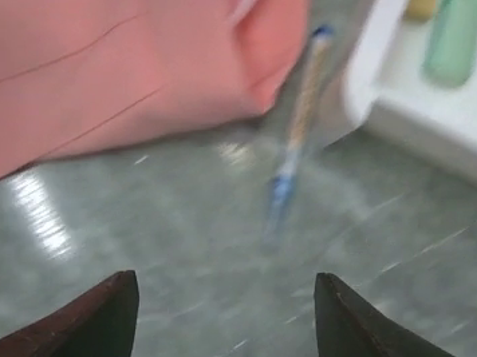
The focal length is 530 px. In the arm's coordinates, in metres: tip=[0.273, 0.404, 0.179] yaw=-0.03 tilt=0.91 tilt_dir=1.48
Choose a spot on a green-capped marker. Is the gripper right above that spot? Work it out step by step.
Green-capped marker: at (453, 42)
Spot straight below the gripper: (214, 260)
Error right in the image ≈ 0.144 m
Error up in the image ≈ 0.133 m
Image right, in the arm's axes = (cos(yaw), sin(yaw)) = (cos(-0.03), sin(-0.03)) = (1.000, -0.030)
Image up, in the arm's axes = (-sin(yaw), cos(yaw)) = (0.030, 1.000)
Move = error right × image right + error up × image up = 0.144 × (1.000, -0.030) + 0.133 × (0.030, 1.000) = (0.148, 0.129) m
New position = tip + move = (0.273, 0.404) + (0.148, 0.129) = (0.421, 0.533) m
Distance to move = √(0.148² + 0.129²) = 0.196 m
Lined up (within 0.02 m)? 0.196 ≥ 0.02, so no
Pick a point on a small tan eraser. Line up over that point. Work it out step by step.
Small tan eraser: at (421, 8)
Spot straight below the gripper: (214, 260)
Error right in the image ≈ 0.121 m
Error up in the image ≈ 0.150 m
Image right, in the arm's axes = (cos(yaw), sin(yaw)) = (cos(-0.03), sin(-0.03)) = (1.000, -0.030)
Image up, in the arm's axes = (-sin(yaw), cos(yaw)) = (0.030, 1.000)
Move = error right × image right + error up × image up = 0.121 × (1.000, -0.030) + 0.150 × (0.030, 1.000) = (0.126, 0.146) m
New position = tip + move = (0.273, 0.404) + (0.126, 0.146) = (0.399, 0.550) m
Distance to move = √(0.126² + 0.146²) = 0.193 m
Already lined up (within 0.02 m)? 0.193 ≥ 0.02, so no
